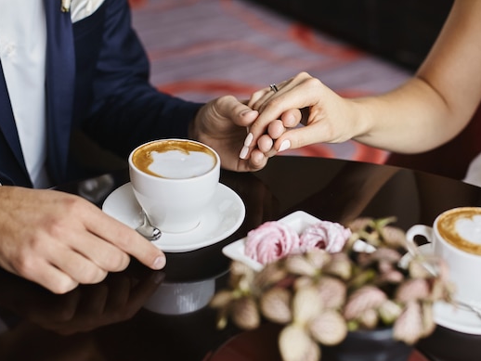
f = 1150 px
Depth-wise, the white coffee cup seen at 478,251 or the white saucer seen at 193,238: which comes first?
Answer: The closer one is the white coffee cup.
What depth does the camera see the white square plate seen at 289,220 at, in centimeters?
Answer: Roughly 118.6 centimeters from the viewpoint.
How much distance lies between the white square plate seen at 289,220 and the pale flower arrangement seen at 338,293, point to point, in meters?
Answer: Around 0.259 meters.
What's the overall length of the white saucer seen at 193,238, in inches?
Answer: Best guess, 6.1 inches.
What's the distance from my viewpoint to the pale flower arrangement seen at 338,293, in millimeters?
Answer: About 936 millimeters from the camera.
